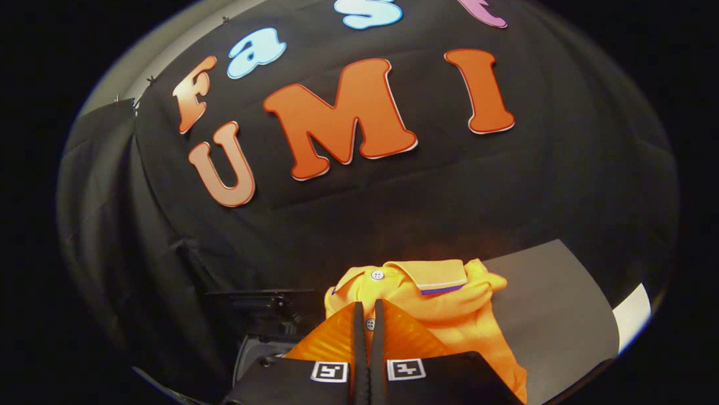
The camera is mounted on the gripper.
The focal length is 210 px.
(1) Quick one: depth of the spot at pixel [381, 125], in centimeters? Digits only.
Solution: 53
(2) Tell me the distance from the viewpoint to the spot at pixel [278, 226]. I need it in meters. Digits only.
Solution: 0.72
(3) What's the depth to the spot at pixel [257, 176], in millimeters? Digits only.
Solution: 647
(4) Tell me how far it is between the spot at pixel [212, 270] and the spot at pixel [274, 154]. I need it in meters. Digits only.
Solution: 0.73
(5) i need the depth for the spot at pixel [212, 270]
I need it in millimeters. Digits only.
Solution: 793
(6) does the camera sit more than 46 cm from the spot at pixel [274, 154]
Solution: yes
